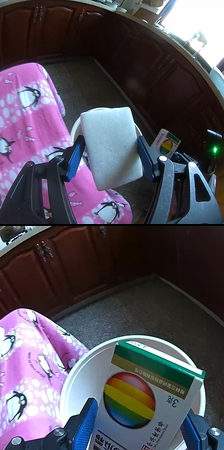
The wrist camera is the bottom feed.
From the look of it, the surface at (77, 445) is 66 millimetres from the camera.
The white bin at (69, 385) and the surface at (165, 350) sit about 208 millimetres from each other.
The distance from the camera to the surface at (138, 378) is 82 millimetres.
Seen from the camera, the surface at (154, 368) lies at a depth of 78 millimetres.
From the lens, the white bin at (69, 385) is about 299 millimetres away.
The depth of the surface at (57, 436) is 65 millimetres.
